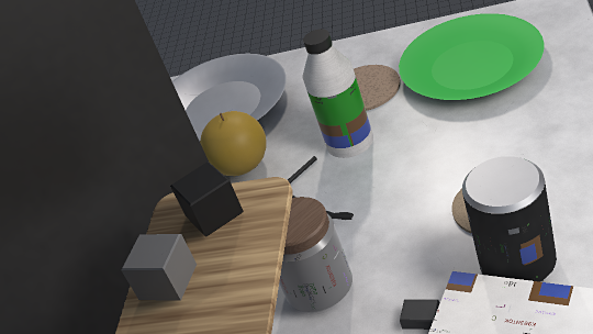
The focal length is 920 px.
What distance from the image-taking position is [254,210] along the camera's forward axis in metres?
0.731

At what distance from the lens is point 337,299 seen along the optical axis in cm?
90.6

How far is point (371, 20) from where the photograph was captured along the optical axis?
2.563 metres

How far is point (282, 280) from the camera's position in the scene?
89.4 centimetres

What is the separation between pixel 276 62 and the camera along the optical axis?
1.248 meters

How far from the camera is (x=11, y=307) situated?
73.8cm

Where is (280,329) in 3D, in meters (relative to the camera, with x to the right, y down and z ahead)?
(-0.016, 0.161, 0.912)

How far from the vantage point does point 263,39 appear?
2.655 m

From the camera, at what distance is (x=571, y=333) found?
0.778 metres

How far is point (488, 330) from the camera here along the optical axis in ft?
2.644
